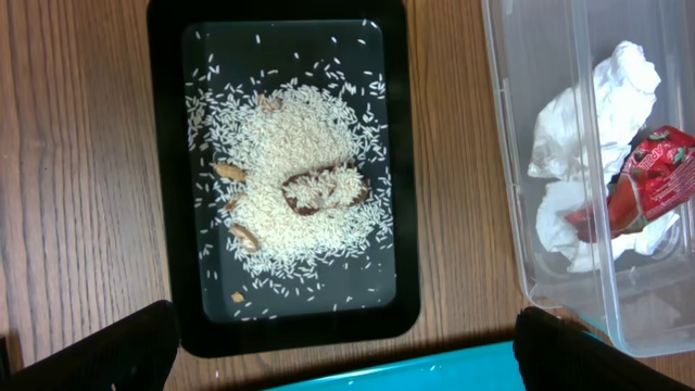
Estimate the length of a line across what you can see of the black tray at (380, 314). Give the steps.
True size ≈ 20.8 cm
Edges: (162, 180), (411, 162)
Size in pixels = √((411 - 162)² + (180 - 162)²) = 250 px
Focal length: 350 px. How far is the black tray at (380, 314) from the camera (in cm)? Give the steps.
Distance from the camera = focal length · true size / size in pixels = 350 · 20.8 / 250 = 29.1 cm
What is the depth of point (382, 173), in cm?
30.7
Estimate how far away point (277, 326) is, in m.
0.301
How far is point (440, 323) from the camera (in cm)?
32.2
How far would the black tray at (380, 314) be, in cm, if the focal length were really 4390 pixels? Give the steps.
Distance from the camera = focal length · true size / size in pixels = 4390 · 20.8 / 250 = 365.2 cm
